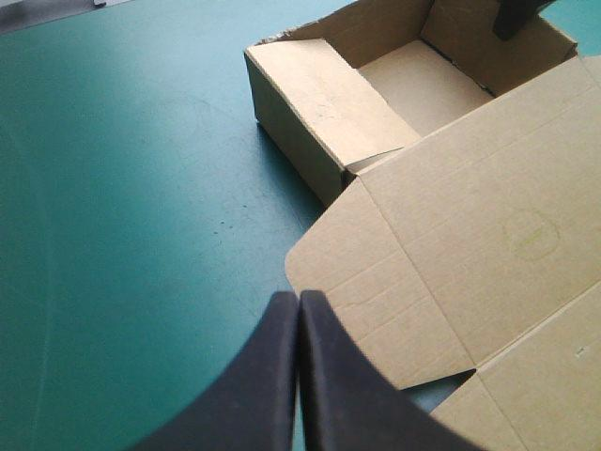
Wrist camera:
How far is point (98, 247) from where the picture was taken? Approximately 0.458 metres
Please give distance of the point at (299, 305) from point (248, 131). Approximately 0.445 metres
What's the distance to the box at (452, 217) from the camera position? Approximately 0.342 metres
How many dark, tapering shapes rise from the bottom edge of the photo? Just one
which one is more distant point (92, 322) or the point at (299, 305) Point (92, 322)
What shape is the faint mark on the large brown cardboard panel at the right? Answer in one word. Circle
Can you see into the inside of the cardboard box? Yes, it's open
